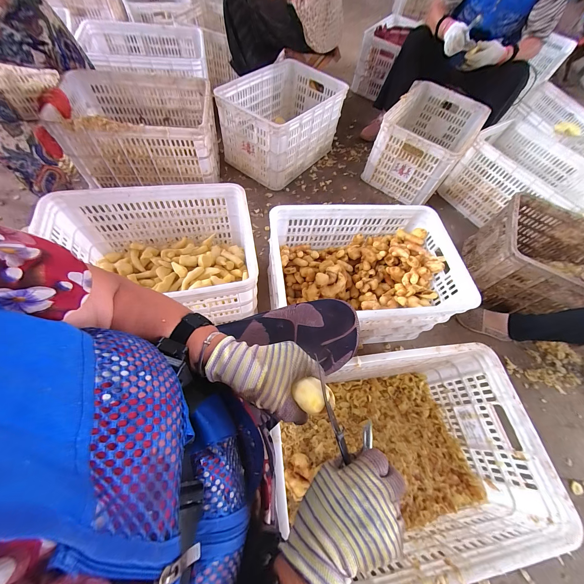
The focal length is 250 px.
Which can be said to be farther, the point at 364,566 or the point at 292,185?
the point at 292,185

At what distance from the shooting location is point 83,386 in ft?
0.54

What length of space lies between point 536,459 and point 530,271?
545 mm

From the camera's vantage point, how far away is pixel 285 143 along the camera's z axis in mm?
971

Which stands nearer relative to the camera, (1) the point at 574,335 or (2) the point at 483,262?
(1) the point at 574,335

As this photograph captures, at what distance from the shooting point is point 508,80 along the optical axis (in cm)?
113.2

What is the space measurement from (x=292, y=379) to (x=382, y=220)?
68.8cm

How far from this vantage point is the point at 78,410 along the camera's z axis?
0.497 feet

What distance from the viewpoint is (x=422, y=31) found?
45.17 inches

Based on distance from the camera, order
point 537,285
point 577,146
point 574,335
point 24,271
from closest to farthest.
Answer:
point 24,271 < point 574,335 < point 537,285 < point 577,146

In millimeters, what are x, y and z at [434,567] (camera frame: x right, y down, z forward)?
(230, 444, 400)

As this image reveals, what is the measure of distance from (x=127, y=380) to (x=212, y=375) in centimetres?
10.6

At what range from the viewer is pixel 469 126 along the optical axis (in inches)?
48.77

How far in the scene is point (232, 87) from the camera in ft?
3.33

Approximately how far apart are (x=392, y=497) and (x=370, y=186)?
49.73 inches

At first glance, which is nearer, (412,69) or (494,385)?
(494,385)

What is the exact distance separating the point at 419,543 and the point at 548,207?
111.2 centimetres

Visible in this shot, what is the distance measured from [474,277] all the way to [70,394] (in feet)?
3.63

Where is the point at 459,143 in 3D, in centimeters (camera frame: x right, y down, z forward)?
(87.1, -77.3, 128.8)

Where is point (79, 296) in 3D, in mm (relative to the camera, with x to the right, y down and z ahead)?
(-180, 4, 210)

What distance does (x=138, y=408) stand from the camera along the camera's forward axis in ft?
0.58

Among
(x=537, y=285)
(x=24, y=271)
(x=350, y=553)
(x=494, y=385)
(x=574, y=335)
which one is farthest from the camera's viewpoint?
(x=537, y=285)

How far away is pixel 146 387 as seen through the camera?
0.19 metres
